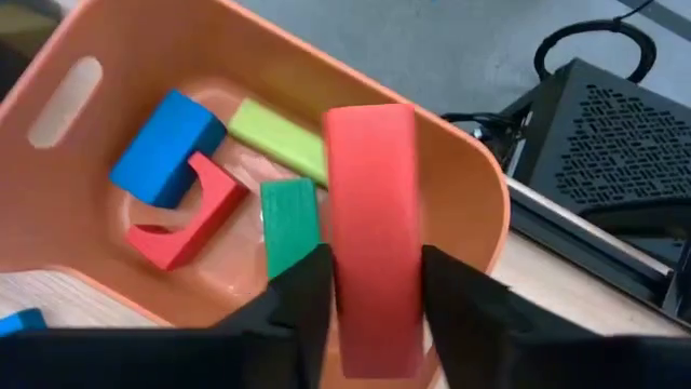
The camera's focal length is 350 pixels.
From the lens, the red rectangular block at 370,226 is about 9 centimetres away.
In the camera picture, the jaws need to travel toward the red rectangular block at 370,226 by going up.
